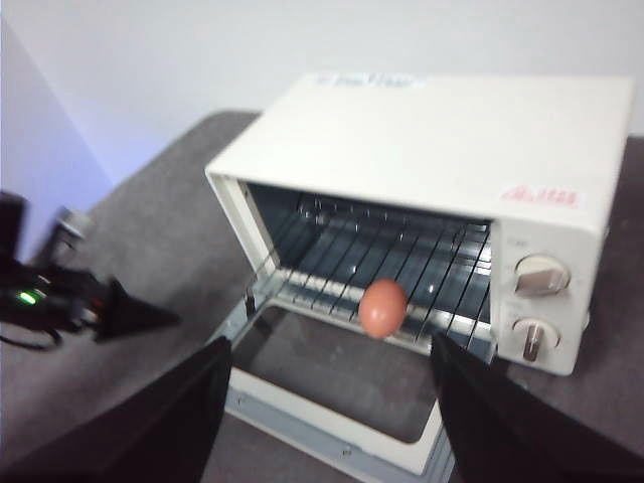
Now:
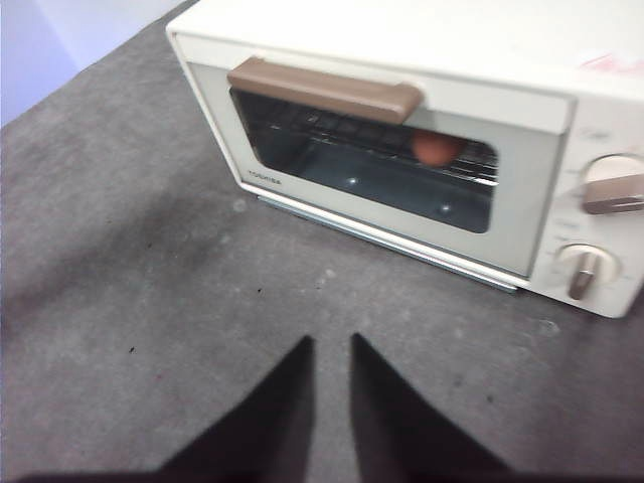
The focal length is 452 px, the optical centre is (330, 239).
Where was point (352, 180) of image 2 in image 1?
[353, 268]
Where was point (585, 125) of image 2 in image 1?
[510, 236]
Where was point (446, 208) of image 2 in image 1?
[430, 289]
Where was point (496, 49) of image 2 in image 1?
[444, 186]
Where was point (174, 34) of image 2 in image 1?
[213, 175]
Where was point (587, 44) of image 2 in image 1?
[506, 180]
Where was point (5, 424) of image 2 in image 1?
out of view
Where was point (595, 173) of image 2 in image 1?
[522, 268]
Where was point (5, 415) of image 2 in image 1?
out of view
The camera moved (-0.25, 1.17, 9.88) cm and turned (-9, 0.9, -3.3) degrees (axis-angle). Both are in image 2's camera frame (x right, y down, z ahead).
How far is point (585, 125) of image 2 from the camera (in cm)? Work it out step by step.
Same point in image 1: (510, 236)
Lens distortion: small
Without the rotation = (510, 236) rotated by (9, -0.9, 3.3) degrees = (506, 175)
Disparity in x = 506 - 585 = -79 px
Pixels from centre = 506 - 330 = 176 px
Depth = (focal length * move right - pixels from centre * move ahead) / disparity = (452 * (-0.25) - 176 * 9.88) / (-79) = (-113 - 1738.88) / (-79) = -1851.88 / (-79) = 23.4 cm
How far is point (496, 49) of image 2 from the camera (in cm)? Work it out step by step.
Same point in image 1: (444, 186)
Lens distortion: small
Without the rotation = (444, 186) rotated by (9, -0.9, 3.3) degrees = (445, 119)
Disparity in y = 119 - 49 = 70 px
Pixels from centre = 119 - 239 = -120 px
Depth = (focal length * move down - pixels from centre * move ahead) / disparity = (452 * 1.17 - (-120) * 9.88) / 70 = (528.84 - (-1185.6)) / 70 = 1714.44 / 70 = 24.5 cm
